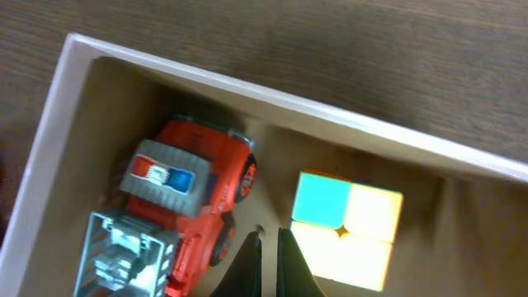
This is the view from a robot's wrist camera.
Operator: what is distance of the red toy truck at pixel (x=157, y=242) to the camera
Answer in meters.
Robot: The camera is 0.116 m from the red toy truck at pixel (x=157, y=242).
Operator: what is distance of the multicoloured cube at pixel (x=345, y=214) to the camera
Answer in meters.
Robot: About 0.138 m from the camera.
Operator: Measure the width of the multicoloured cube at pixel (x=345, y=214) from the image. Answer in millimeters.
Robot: 53 mm, roughly.
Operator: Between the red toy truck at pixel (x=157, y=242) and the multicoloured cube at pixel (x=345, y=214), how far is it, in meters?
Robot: Roughly 0.092 m in a straight line.
